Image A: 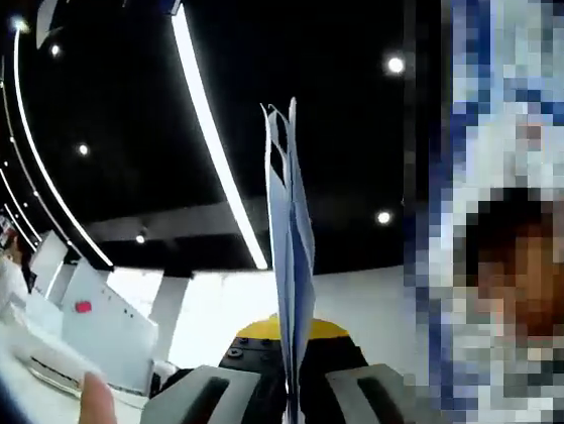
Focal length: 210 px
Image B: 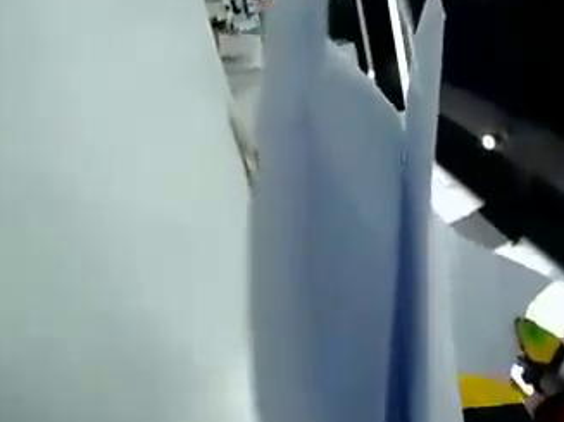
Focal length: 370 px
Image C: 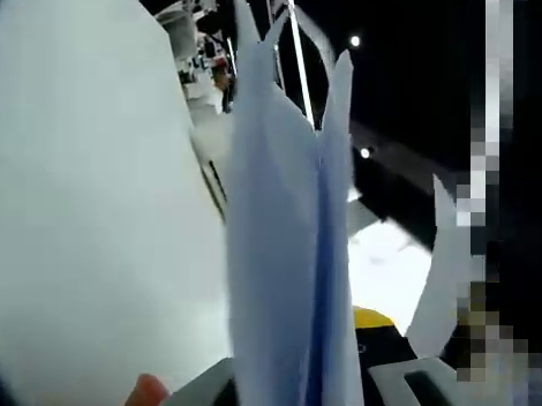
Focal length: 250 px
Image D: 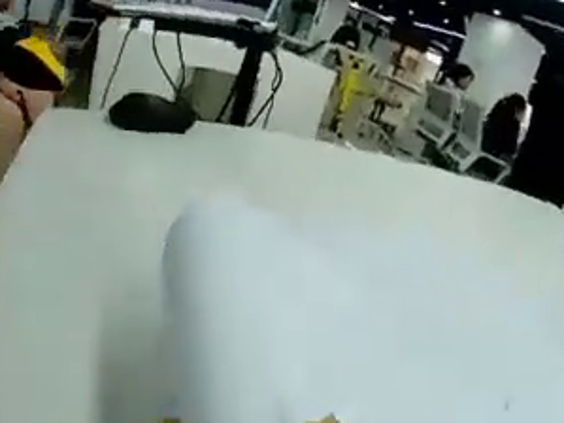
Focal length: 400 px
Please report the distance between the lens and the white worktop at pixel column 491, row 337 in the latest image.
1 ft
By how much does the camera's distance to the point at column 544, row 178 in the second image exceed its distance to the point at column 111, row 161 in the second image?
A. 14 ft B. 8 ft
B
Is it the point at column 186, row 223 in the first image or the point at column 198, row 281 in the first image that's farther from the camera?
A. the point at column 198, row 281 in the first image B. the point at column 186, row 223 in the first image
A
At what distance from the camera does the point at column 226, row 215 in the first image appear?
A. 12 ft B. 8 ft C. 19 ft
B
